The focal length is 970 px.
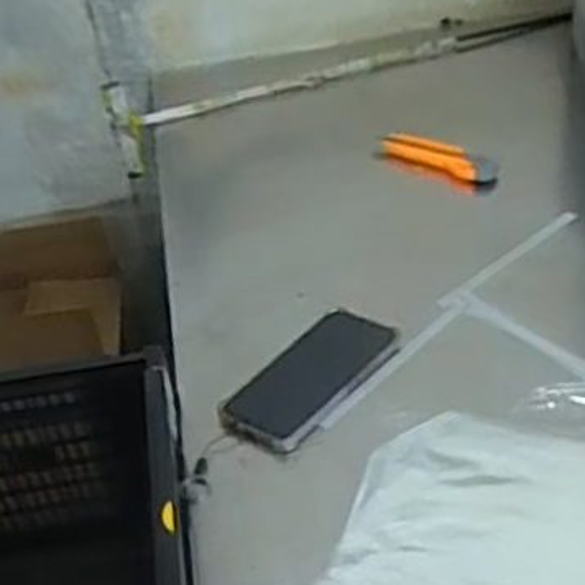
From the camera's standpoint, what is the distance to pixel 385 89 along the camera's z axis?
4.292 ft

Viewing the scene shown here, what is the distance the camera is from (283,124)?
1291 millimetres

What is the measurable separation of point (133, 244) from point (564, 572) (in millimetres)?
991

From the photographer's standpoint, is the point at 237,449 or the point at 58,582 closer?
the point at 237,449

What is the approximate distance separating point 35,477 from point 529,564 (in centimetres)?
46.3

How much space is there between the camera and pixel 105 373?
0.822m

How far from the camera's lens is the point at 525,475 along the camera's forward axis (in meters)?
0.709

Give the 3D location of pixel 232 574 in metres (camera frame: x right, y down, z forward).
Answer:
(-0.042, 0.197, 0.662)

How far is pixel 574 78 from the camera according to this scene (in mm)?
1291

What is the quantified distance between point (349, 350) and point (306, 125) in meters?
0.520

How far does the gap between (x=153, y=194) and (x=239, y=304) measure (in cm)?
59.0

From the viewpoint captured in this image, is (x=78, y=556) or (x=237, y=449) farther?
(x=78, y=556)

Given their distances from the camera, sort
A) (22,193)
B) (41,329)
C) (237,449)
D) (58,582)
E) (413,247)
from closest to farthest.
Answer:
(237,449) < (58,582) < (413,247) < (41,329) < (22,193)

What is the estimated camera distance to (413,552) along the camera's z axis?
0.662 metres

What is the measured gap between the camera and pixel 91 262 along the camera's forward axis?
1.453 meters

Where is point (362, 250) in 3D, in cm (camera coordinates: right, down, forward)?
(7.2, -4.0, 100.8)

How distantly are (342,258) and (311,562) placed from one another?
0.414 meters

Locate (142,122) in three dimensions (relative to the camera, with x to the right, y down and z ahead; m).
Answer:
(-0.189, -0.210, 1.282)

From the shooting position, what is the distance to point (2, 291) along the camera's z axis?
1497 millimetres

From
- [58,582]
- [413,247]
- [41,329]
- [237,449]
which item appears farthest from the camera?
[41,329]

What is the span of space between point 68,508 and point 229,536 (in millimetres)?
255

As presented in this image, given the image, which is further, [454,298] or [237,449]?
[454,298]

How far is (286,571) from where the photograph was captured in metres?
0.656
